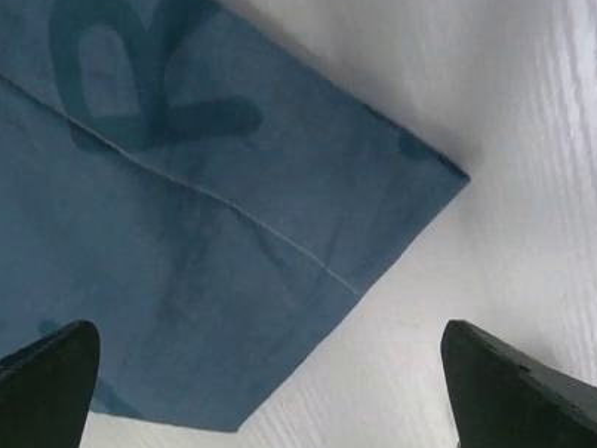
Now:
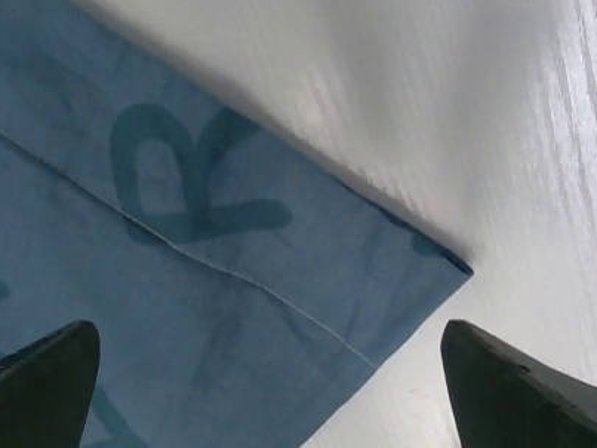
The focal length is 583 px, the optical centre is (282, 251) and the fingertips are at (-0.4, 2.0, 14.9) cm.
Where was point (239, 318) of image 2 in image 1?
[205, 240]
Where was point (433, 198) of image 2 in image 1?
[424, 91]
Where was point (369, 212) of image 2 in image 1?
[351, 110]
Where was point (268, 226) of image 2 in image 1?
[235, 130]
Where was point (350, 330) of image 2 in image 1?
[330, 251]
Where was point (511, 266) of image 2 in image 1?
[512, 171]
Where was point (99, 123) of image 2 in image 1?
[35, 7]
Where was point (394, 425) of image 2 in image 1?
[381, 359]
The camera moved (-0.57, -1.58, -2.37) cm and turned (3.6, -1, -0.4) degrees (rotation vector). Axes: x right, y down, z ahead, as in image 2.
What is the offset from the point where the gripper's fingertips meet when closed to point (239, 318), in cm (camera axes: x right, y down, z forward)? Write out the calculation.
In image 1: (205, 240)
Lens distortion: small
Without the rotation = (205, 240) rotated by (-3.6, 1, 0.4) degrees = (215, 276)
Disparity in y = 276 - 318 = -42 px
Pixels from centre = 276 - 251 = 25 px
Depth = (focal length * move down - pixels from centre * move ahead) / disparity = (583 * (-1.58) - 25 * (-2.37)) / (-42) = (-921.14 - (-59.25)) / (-42) = -861.89 / (-42) = 20.5 cm
Right of the camera = (x - centre x) * depth / focal length = (239 - 282) * 20.5 / 583 = -1.5 cm
Down from the camera = (y - centre y) * depth / focal length = (318 - 251) * 20.5 / 583 = 2.4 cm
From the fingertips = (right, down, depth) - fingertips = (-1.5, 2.4, 20.5) - (-0.4, 2.0, 14.9) = (-1.1, 0.4, 5.6) cm
Would the fingertips close on that exact spot? no
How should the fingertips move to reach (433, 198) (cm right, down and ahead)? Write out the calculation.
In image 1: (424, 91)
Lens distortion: small
Without the rotation = (424, 91) rotated by (-3.6, 1, 0.4) degrees = (434, 130)
Disparity in y = 130 - 198 = -68 px
Pixels from centre = 130 - 251 = -121 px
Depth = (focal length * move down - pixels from centre * move ahead) / disparity = (583 * (-1.58) - (-121) * (-2.37)) / (-68) = (-921.14 - 286.77) / (-68) = -1207.91 / (-68) = 17.8 cm
Right of the camera = (x - centre x) * depth / focal length = (433 - 282) * 17.8 / 583 = 4.6 cm
Down from the camera = (y - centre y) * depth / focal length = (198 - 251) * 17.8 / 583 = -1.6 cm
From the fingertips = (right, down, depth) - fingertips = (4.6, -1.6, 17.8) - (-0.4, 2.0, 14.9) = (5.0, -3.6, 2.9) cm
Would the fingertips close on that exact spot? no
